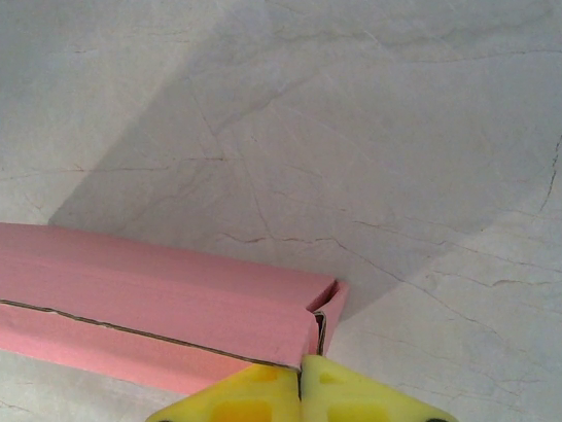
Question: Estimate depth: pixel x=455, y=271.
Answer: 21.7 centimetres

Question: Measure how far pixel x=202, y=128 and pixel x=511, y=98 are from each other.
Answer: 18.0 centimetres

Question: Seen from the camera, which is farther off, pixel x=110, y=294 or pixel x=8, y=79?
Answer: pixel x=8, y=79

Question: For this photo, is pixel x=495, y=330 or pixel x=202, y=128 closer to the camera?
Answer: pixel x=495, y=330

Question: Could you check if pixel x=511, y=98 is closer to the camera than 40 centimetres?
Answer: yep

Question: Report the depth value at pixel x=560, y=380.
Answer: 20.2 centimetres

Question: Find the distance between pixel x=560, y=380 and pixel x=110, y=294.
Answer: 22.3 centimetres

